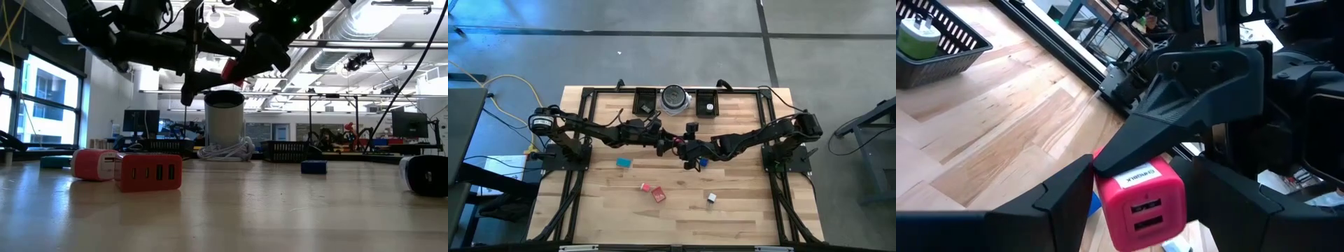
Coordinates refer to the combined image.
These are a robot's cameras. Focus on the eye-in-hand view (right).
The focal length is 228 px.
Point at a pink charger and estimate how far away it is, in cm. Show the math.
Position in the image: (1140, 203)
Edges: (1105, 216), (1185, 192)
Size in the image = √((1185 − 1105)² + (216 − 192)²) = 84 px
Real size ≈ 3.3 cm
Depth = focal length × real size ÷ size in the image = 228 × 3.3 ÷ 84 = 9.0 cm
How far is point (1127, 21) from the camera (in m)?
1.359
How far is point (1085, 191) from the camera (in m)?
0.089
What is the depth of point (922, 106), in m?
0.236
